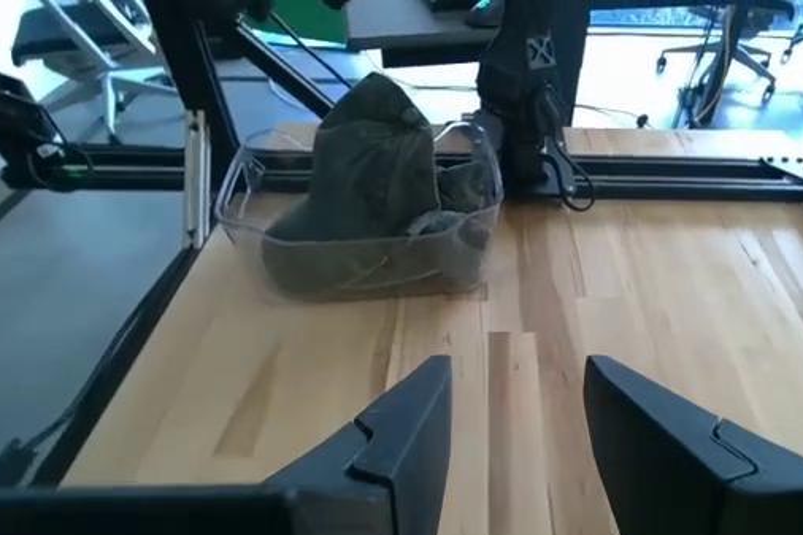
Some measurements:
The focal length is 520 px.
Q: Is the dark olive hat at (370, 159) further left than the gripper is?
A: yes
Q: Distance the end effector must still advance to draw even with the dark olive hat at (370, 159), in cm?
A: Close to 40.0 centimetres.
